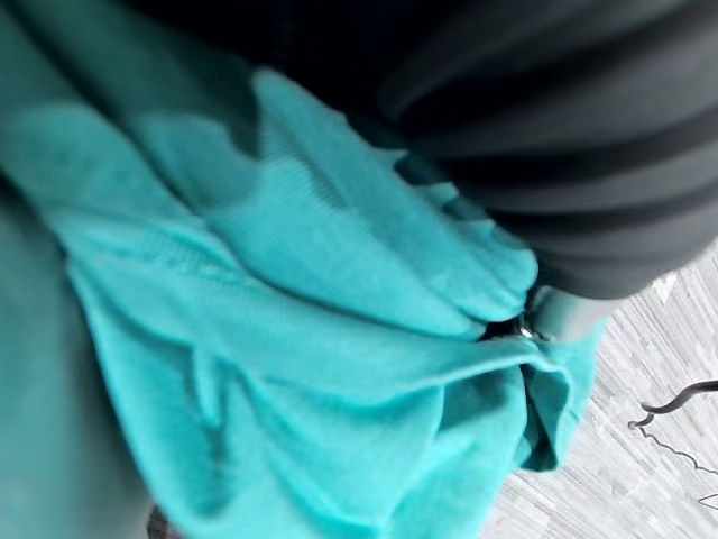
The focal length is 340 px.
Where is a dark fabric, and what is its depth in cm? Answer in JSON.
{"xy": [567, 112], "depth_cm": 5.9}
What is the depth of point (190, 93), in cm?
7.0
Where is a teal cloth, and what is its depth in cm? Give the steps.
Location: (287, 302)
Opposite edges: (134, 460), (348, 126)
Size in the image = sqrt((348 - 134)**2 + (460 - 126)**2) = 397 px
Actual size ~ 8.9 cm
Distance = focal length * actual size / size in the image = 340 * 8.9 / 397 = 7.6 cm
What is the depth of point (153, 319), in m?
0.074
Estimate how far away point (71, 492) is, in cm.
7.3
